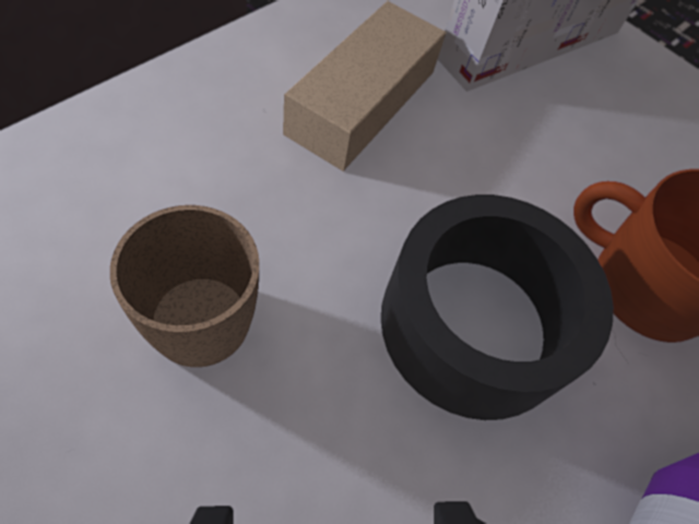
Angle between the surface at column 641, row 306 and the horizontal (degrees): 86°
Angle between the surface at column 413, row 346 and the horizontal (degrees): 90°
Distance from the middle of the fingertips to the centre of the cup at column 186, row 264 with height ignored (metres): 0.118m
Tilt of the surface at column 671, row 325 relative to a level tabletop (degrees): 85°
